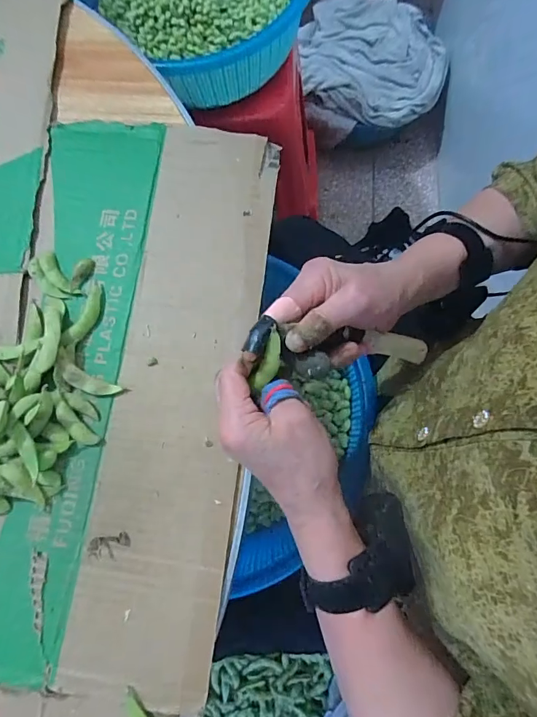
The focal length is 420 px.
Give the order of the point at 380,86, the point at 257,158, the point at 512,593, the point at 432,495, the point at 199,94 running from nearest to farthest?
the point at 512,593 → the point at 432,495 → the point at 257,158 → the point at 199,94 → the point at 380,86

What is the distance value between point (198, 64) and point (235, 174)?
0.336 meters

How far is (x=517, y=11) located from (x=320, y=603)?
1395mm

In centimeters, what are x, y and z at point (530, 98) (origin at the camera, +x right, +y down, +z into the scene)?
(72.7, -72.0, 115.4)

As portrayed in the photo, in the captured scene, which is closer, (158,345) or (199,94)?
(158,345)

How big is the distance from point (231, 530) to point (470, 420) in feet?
0.642

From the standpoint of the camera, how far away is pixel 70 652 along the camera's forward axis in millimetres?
314

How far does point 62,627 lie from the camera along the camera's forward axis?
31.9 cm

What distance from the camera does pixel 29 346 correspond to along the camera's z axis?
356mm

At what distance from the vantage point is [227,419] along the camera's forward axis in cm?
27.8

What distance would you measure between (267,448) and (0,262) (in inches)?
12.58

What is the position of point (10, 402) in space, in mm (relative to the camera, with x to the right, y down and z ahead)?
(-215, 37, 346)

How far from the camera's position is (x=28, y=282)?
388 mm

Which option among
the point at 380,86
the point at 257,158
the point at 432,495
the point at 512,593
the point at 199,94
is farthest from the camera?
the point at 380,86

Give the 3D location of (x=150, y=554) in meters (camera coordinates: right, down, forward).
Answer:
(-0.093, 0.155, 0.329)

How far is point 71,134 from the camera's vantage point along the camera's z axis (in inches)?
16.68

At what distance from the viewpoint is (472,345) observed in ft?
0.926

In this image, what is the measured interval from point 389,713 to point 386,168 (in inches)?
48.74

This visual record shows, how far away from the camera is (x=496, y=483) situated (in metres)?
0.221

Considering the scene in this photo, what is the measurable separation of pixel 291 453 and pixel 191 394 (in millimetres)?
123

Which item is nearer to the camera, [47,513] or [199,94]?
[47,513]

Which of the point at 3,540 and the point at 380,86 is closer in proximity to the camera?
the point at 3,540

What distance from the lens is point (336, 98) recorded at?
1.078 meters
